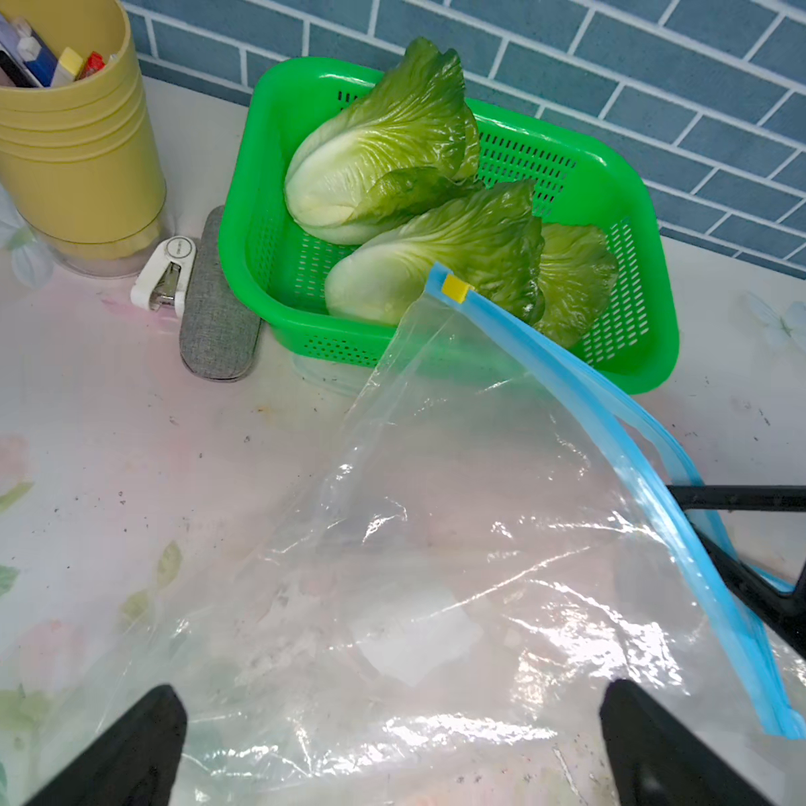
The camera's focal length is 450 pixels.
What is the two-direction offset between the gripper axis and the green basket near <278, 261>?
Answer: 10.6 cm to the left and 3.0 cm up
How far ahead along the tool axis is the green basket near <278, 261> from the TCP?
Answer: 38.4 cm
